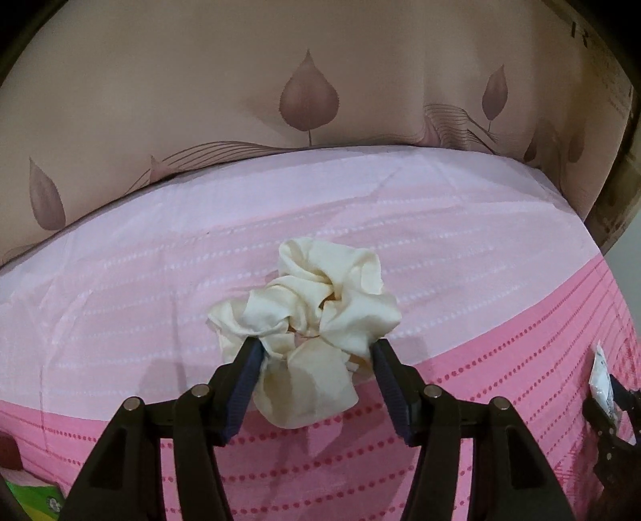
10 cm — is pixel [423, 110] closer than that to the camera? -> No
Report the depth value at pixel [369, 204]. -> 18.9 cm
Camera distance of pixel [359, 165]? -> 21.5 cm
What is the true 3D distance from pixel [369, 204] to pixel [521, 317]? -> 15.3 cm
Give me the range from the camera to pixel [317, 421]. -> 10.6 cm
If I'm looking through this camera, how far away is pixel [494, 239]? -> 17.9 cm
